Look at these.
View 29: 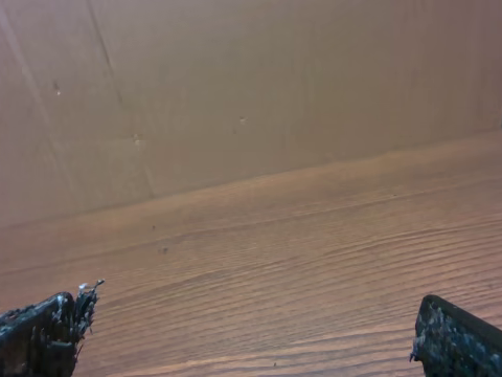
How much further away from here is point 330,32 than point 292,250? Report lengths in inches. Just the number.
5.0
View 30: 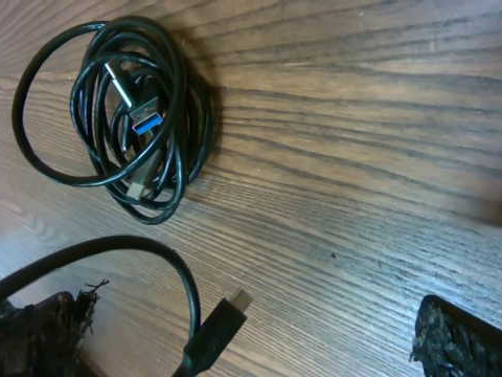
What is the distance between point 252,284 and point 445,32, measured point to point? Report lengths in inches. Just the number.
5.8
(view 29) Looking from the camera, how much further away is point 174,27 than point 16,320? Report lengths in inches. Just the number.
18.0
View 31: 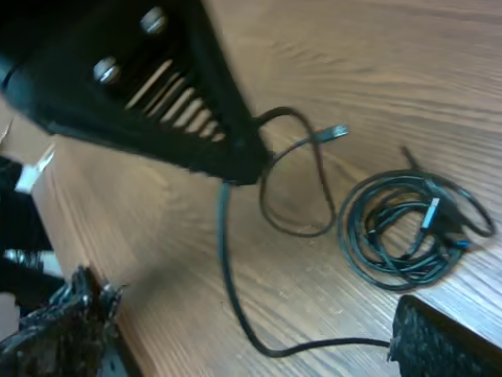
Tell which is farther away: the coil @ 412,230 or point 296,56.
point 296,56
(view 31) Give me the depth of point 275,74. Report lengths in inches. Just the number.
19.9
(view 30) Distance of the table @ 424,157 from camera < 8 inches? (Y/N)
Y
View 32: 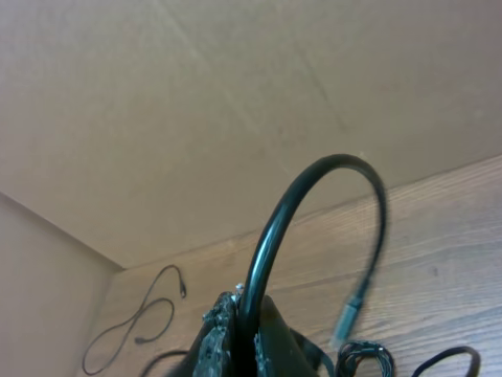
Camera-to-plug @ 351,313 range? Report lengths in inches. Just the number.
22.4
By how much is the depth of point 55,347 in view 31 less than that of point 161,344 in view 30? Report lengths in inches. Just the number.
8.5
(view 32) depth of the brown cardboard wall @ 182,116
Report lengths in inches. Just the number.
23.4
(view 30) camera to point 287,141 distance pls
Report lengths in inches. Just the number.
5.9
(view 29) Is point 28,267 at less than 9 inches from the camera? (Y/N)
N
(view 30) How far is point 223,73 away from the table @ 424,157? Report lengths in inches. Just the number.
3.8
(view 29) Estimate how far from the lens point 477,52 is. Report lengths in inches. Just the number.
22.2
